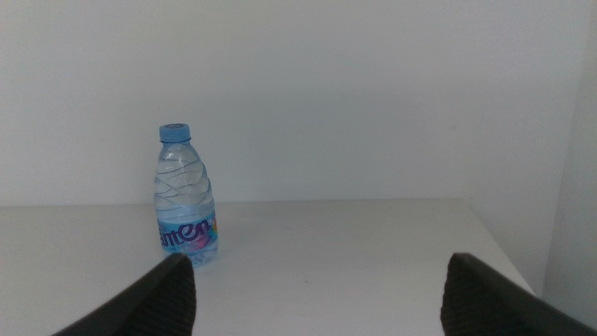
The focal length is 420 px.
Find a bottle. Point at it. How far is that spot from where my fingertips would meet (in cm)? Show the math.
Where the fingertips would meet: pixel (322, 279), depth ≈ 11.9 cm
Bottle: pixel (183, 199), depth ≈ 46.5 cm
Ahead = object depth − fingertip depth = 46.5 − 11.9 = 34.6 cm
Right of the fingertips ≈ -13.3 cm
Down from the fingertips ≈ 0.4 cm
Total distance = √(ahead² + right² + down²) = √(34.6² + (-13.3)² + 0.4²) = 37.1 cm
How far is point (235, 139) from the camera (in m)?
0.636
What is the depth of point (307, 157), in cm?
64.1
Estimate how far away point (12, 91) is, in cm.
62.6
